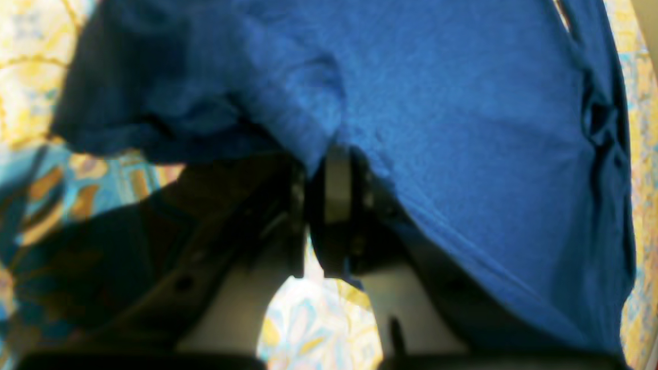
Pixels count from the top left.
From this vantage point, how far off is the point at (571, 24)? 274 mm.
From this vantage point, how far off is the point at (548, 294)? 273 mm.
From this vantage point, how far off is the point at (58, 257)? 112 mm.
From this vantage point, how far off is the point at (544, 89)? 256 mm.
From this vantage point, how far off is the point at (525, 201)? 250 mm.
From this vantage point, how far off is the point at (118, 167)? 120 mm.
